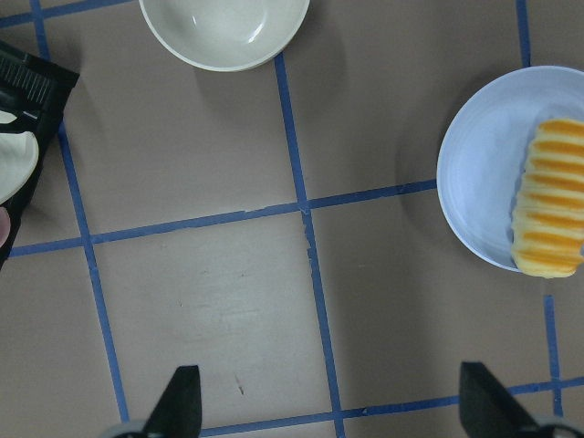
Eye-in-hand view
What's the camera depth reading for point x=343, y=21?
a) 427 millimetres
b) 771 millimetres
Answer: a
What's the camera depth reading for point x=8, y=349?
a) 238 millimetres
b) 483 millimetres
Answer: b
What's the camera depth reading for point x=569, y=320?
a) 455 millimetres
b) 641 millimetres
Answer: a
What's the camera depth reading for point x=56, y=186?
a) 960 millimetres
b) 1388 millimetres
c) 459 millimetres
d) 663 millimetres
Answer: c
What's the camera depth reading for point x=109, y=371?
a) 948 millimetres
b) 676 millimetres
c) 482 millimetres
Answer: c
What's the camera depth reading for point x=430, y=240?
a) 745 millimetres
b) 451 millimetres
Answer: b
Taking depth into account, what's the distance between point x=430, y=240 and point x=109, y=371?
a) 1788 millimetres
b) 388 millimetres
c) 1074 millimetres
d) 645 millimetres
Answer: b
